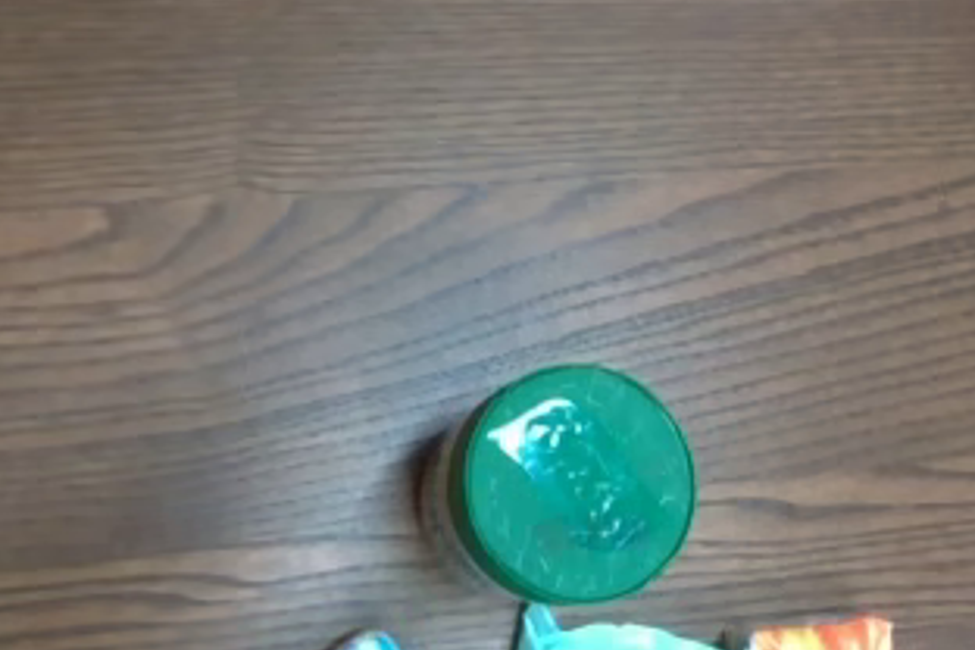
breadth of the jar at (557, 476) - 6.7 cm.
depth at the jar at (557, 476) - 27.3 cm.
